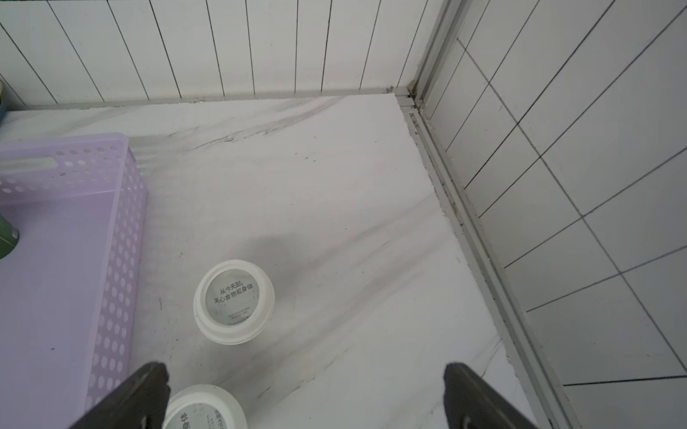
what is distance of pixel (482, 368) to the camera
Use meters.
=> 0.335 m.
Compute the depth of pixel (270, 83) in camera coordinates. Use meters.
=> 0.516 m.
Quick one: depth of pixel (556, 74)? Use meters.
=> 0.358 m.
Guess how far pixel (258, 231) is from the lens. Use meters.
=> 0.366 m.
